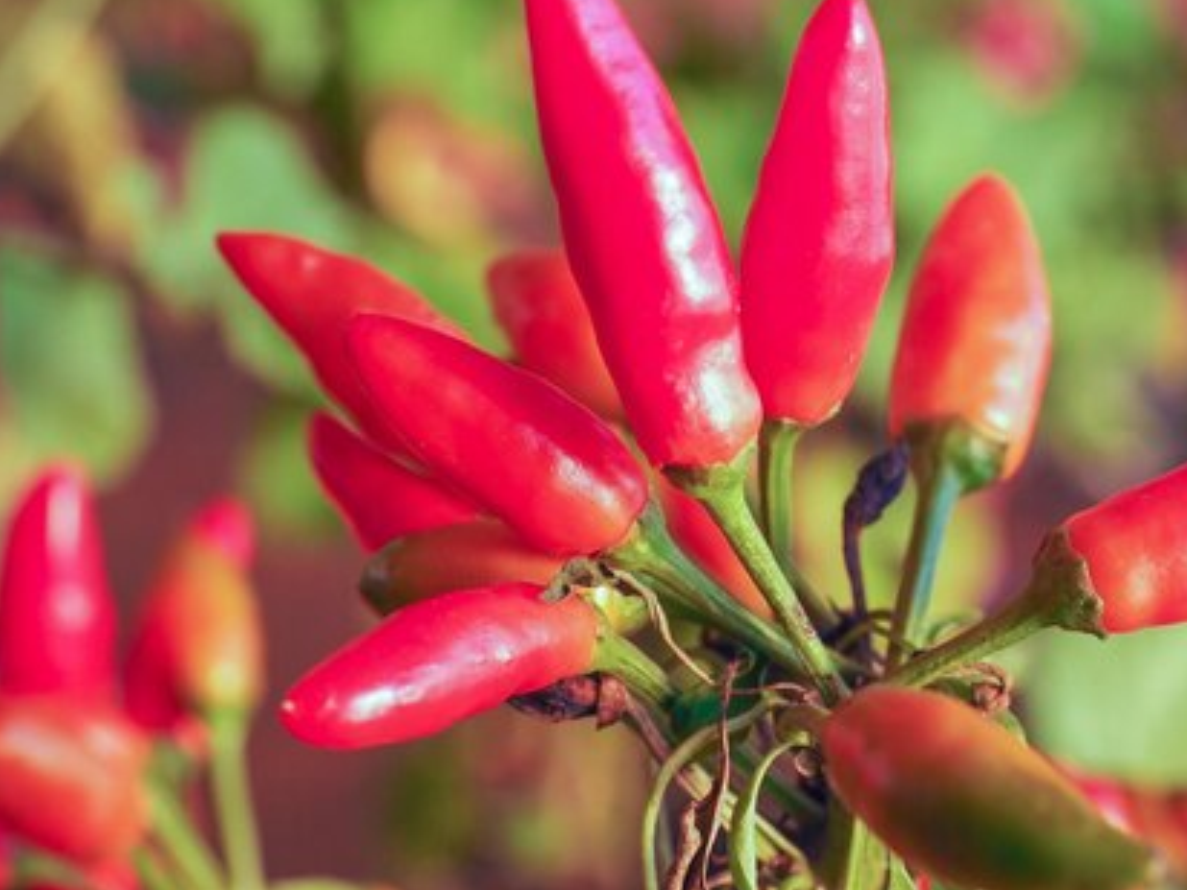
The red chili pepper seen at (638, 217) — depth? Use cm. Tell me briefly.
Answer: Estimated at 27.5 cm.
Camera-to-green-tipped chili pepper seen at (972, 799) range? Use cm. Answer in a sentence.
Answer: It's 23.9 cm away.
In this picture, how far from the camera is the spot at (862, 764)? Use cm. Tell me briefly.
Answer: Maybe 24.8 cm.
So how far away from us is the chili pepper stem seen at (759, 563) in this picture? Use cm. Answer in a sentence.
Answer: That's 27.9 cm.
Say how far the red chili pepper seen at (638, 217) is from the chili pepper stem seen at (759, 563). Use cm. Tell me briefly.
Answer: About 3.7 cm.
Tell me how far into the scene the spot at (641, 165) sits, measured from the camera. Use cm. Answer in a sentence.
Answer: That's 27.4 cm.
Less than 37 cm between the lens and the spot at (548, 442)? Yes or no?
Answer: Yes
